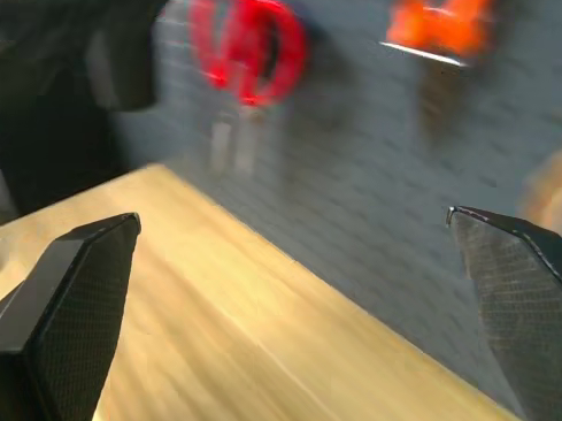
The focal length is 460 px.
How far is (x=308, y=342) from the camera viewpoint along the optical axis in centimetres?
39.9

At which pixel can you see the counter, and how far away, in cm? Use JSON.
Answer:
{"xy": [233, 349], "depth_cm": 39.7}

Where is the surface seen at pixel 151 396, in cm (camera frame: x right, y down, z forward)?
(-10.5, 15.0, 36.4)

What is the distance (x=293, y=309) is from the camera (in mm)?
430

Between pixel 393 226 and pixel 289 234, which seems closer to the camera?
pixel 393 226

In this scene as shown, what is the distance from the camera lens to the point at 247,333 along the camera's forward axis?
411 millimetres

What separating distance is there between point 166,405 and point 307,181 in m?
0.220

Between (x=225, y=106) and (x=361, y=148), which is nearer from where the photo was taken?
(x=361, y=148)

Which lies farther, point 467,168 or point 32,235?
point 32,235

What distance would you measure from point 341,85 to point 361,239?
5.23 inches

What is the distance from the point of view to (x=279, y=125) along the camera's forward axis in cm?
40.1

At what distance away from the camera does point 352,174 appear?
0.360 meters

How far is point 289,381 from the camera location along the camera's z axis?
0.370 metres

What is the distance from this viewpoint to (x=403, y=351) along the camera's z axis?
0.388m

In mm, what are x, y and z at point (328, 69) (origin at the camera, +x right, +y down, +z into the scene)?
(35, -103, 329)

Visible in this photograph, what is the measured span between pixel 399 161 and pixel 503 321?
0.242 meters

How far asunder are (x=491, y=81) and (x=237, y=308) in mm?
293

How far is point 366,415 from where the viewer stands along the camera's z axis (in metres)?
0.344

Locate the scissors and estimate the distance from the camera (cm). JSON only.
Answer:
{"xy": [245, 44], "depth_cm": 33.2}
